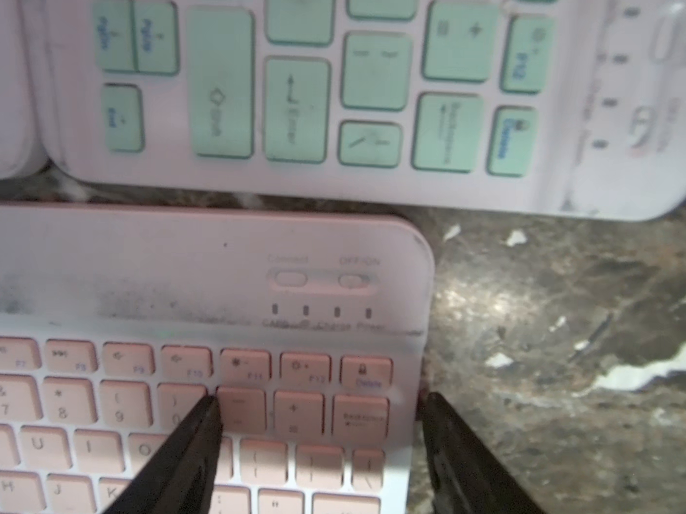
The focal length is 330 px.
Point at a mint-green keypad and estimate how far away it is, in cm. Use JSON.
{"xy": [462, 22], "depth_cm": 6.7}
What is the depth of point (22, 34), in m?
0.07
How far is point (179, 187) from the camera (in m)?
0.08
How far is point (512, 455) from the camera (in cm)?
9.9
